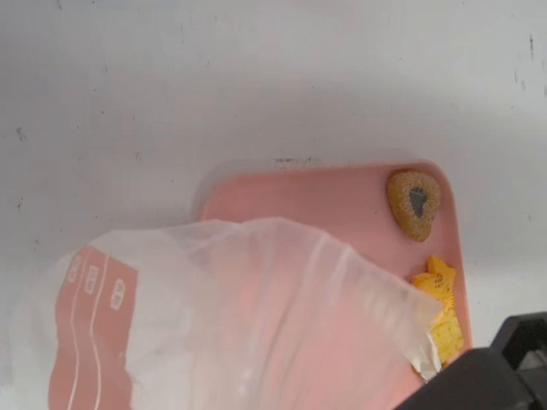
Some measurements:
- The spot at (535, 46): how much farther than the spot at (111, 43)?
Options: 990 mm | 400 mm | 255 mm | 630 mm
- 255 mm
- How far back from the lens is the spot at (222, 173)?
Options: 285 mm | 453 mm | 180 mm
- 285 mm
- Relative to the camera, is the spot at (163, 58) nearer than the spot at (447, 257)?
Options: Yes | No
- Yes
- How far from the camera would you say the spot at (181, 140) is?
Options: 275 mm | 159 mm
- 275 mm
